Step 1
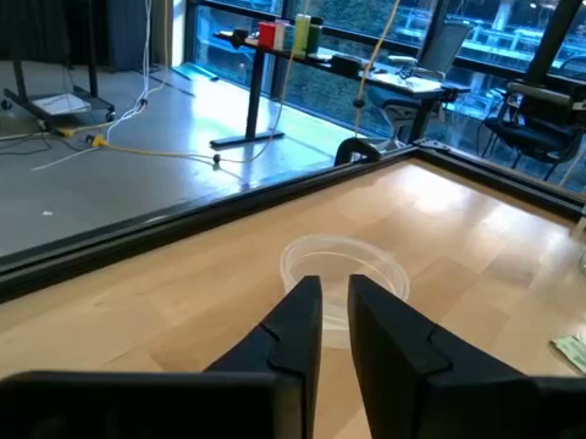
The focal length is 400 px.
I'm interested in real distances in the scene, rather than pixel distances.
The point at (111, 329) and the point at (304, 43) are 237 centimeters apart.
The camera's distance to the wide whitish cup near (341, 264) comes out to 38 centimeters.
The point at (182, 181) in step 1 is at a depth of 251 centimeters.
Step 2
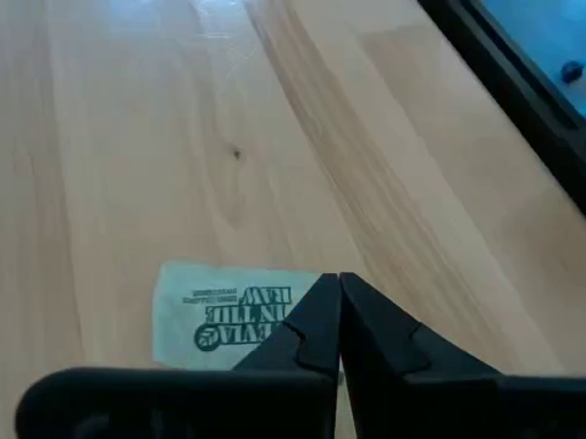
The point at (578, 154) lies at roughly 16 centimeters from the camera.
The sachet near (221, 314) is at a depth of 13 centimeters.
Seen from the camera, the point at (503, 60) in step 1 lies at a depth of 308 centimeters.
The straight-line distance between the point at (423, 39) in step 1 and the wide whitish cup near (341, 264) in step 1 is 340 centimeters.
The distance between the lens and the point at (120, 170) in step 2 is 15 centimeters.
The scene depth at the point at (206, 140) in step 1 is 318 centimeters.
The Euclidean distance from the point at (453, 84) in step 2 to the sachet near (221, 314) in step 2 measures 15 centimeters.
